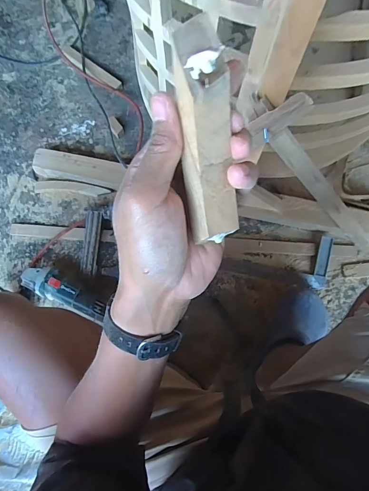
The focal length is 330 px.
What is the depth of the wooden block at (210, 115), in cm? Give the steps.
Opposite edges: (196, 16), (215, 243)
True span ≈ 13.0 cm
Apparent span = sqrt((215 - 196)^2 + (243 - 16)^2) = 228 px
Distance = focal length * true span / apparent span = 330 * 13.0 / 228 = 18.8 cm
